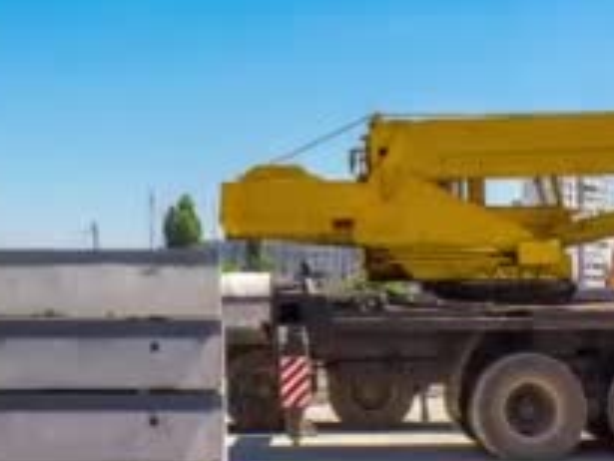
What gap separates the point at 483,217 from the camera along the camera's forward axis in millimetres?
13914

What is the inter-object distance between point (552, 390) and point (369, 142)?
298cm

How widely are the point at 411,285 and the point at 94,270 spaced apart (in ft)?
22.9

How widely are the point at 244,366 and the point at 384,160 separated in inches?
105

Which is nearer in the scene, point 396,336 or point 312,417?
point 396,336

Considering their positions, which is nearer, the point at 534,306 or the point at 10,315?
the point at 10,315

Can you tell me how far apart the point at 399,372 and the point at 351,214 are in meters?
1.57

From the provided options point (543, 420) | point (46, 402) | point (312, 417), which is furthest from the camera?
point (312, 417)

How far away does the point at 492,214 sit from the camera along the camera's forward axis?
1399 cm

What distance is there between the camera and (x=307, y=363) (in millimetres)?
12562

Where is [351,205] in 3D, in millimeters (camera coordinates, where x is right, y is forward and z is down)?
(425, 13780, -242)

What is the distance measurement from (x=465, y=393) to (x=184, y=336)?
5.88 m

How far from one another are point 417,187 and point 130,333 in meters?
6.55

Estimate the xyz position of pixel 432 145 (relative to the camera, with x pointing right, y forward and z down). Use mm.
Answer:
(1197, 13825, -813)

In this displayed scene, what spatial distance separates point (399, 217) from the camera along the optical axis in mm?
13805

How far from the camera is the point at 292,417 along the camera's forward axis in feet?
40.3

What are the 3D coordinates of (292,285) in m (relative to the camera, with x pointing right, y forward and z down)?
(-0.14, 13.79, 0.52)

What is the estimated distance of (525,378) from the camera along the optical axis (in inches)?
501

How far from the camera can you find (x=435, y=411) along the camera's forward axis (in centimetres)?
1837

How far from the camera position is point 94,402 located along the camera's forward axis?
297 inches

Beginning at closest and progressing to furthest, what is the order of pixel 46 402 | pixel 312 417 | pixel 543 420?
pixel 46 402
pixel 543 420
pixel 312 417

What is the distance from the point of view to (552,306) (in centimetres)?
1318
